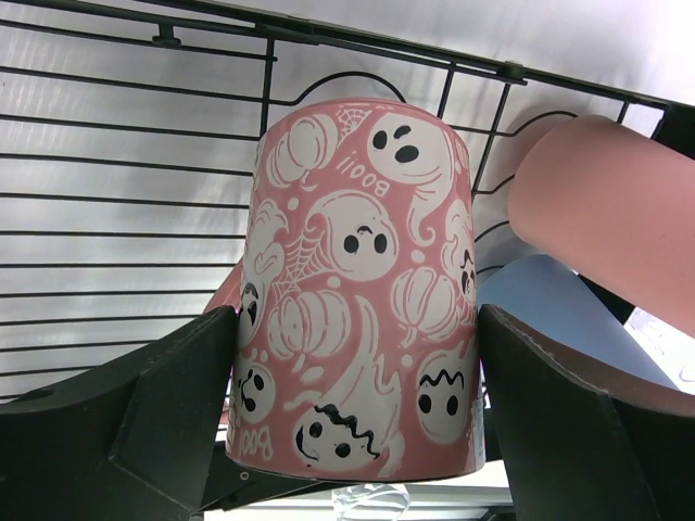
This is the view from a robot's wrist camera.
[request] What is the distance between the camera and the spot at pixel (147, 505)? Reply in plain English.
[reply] Around 3.4 inches.
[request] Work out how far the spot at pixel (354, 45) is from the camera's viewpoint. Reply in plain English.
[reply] Around 7.3 inches.
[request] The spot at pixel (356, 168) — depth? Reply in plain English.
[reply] It's roughly 4.5 inches from the lens.
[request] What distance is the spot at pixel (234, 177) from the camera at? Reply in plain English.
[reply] 8.1 inches or so.
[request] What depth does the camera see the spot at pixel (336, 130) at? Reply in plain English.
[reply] That's 4.6 inches.
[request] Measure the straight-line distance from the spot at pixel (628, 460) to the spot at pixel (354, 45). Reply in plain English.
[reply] About 7.1 inches, straight-line.
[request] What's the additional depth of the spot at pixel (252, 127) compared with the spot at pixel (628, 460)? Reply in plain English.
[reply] Depth difference is 5.1 inches.
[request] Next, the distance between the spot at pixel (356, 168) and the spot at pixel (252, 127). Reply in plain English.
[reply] Straight line: 4.0 inches.
